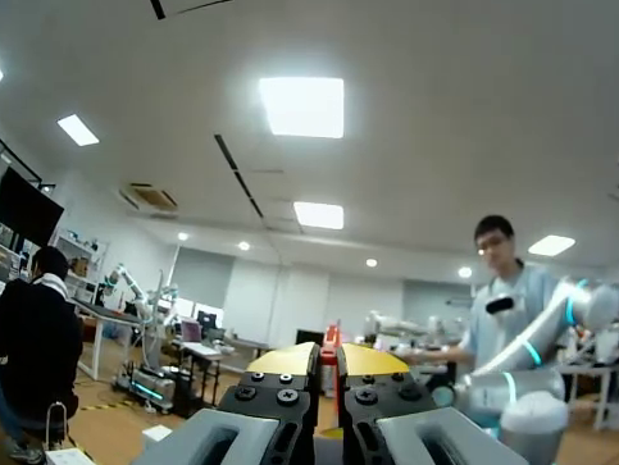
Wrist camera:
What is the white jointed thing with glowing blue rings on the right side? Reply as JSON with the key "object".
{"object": "robot arm"}
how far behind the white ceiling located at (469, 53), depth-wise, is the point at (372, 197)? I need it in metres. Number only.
1.78
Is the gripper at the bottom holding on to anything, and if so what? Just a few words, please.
Nothing clearly visible
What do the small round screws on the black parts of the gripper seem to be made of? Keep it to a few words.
Metal
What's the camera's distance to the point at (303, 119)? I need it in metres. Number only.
1.95
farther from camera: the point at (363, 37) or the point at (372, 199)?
point at (372, 199)
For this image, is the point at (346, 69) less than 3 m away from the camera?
Yes
